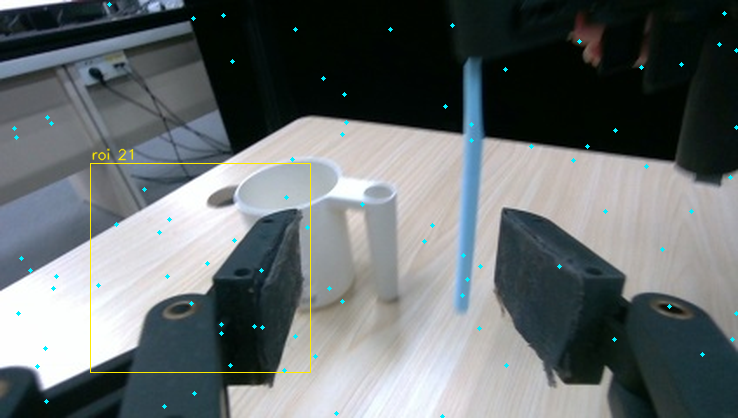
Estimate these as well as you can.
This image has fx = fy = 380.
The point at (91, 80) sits 129.1 cm from the camera.
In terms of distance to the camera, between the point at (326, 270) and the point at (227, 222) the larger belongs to the point at (227, 222).
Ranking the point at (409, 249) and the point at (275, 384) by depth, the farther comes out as the point at (409, 249).
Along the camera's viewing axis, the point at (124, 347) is 28.5 cm out.
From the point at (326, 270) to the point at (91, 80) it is 146.0 cm.
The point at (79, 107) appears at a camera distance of 128.4 cm.
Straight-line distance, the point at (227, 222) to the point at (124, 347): 16.0 cm.
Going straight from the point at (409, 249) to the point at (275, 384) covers 15.7 cm.
